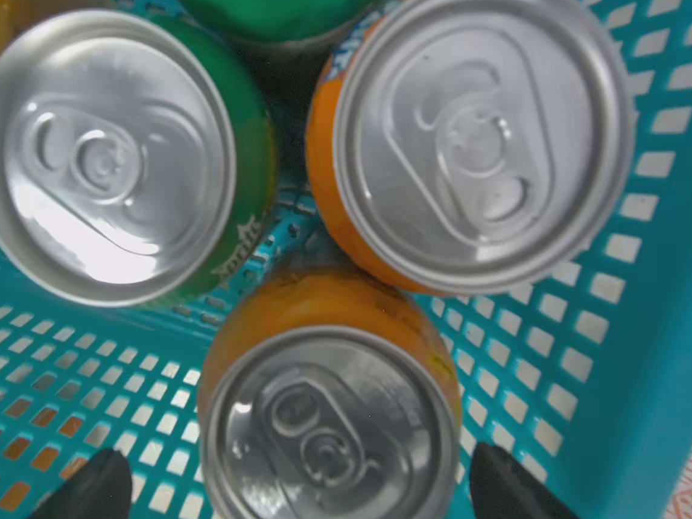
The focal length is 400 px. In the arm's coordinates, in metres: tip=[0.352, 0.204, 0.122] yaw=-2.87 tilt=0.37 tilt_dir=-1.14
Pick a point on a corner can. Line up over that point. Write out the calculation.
Corner can: at (333, 441)
Where the gripper would land: (304, 453)
Gap right in the picture ≈ 0.006 m
Gap up in the picture ≈ 0.011 m
Picture right, in the arm's axes = (cos(yaw), sin(yaw)) = (cos(-2.87), sin(-2.87)) = (-0.963, -0.268)
Picture up, in the arm's axes = (-sin(yaw), cos(yaw)) = (0.268, -0.963)
Move = gap right × picture right + gap up × picture up = 0.006 × (-0.963, -0.268) + 0.011 × (0.268, -0.963) = (-0.003, -0.012) m
New position = tip + move = (0.352, 0.204) + (-0.003, -0.012) = (0.349, 0.192) m
Distance to move = √((-0.003)² + (-0.012)²) = 0.012 m
Lined up already (within 0.02 m)? 0.012 < 0.02, so yes
